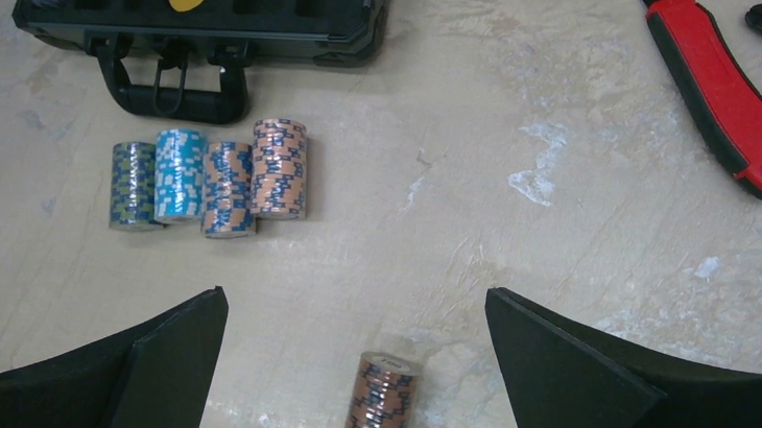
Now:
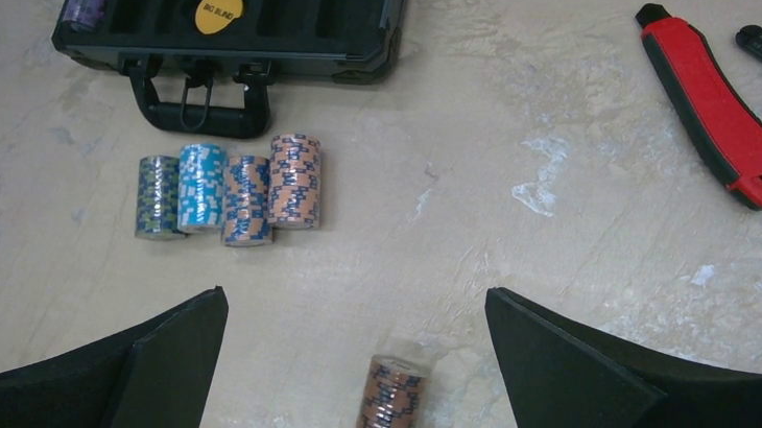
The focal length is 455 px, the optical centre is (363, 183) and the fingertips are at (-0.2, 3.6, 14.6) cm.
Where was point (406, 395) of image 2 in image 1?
[397, 395]
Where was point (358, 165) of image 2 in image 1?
[346, 152]
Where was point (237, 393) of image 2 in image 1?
[221, 390]
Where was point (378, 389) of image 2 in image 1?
[368, 389]
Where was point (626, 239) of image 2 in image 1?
[628, 230]
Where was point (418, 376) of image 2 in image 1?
[409, 375]
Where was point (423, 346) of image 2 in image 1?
[415, 341]
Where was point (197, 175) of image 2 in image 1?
[175, 163]
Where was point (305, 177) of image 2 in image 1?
[290, 165]
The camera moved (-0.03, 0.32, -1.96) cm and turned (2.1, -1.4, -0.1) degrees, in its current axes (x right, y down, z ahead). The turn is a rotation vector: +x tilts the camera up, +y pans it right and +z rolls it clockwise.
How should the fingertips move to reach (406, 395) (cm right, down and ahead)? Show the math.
In image 1: (397, 395)
Lens distortion: small
Corrected for the turn = (397, 395) rotated by (-2.1, 1.4, 0.1) degrees = (409, 416)
Shift in y = 416 - 395 = 21 px
Pixels from centre = 416 - 183 = 233 px
Depth = (focal length × move down - pixels from centre × move ahead) / shift = (455 × 0.32 - 233 × (-1.96)) / 21 = (145.6 - (-456.68)) / 21 = 602.28 / 21 = 28.7 cm
Right of the camera = (x - centre x) × depth / focal length = (406 - 363) × 28.7 / 455 = 2.7 cm
Down from the camera = (y - centre y) × depth / focal length = (395 - 183) × 28.7 / 455 = 13.4 cm
Offset = (right, down, depth) - fingertips = (2.7, 13.4, 28.7) - (-0.2, 3.6, 14.6) = (2.9, 9.8, 14.1) cm
Is that point where the fingertips would close? no
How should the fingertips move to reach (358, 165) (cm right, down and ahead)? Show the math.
In image 1: (346, 152)
Lens distortion: small
Corrected for the turn = (346, 152) rotated by (-2.1, 1.4, 0.1) degrees = (357, 169)
Shift in y = 169 - 165 = 4 px, too small to triangulate
Depth by eye ≈ 37.0 cm
Right of the camera = (x - centre x) × depth / focal length = (358 - 363) × 37.0 / 455 = -0.4 cm
Down from the camera = (y - centre y) × depth / focal length = (165 - 183) × 37.0 / 455 = -1.5 cm
Offset = (right, down, depth) - fingertips = (-0.4, -1.5, 37.0) - (-0.2, 3.6, 14.6) = (-0.2, -5.1, 22.4) cm
Is that point where the fingertips would close? no
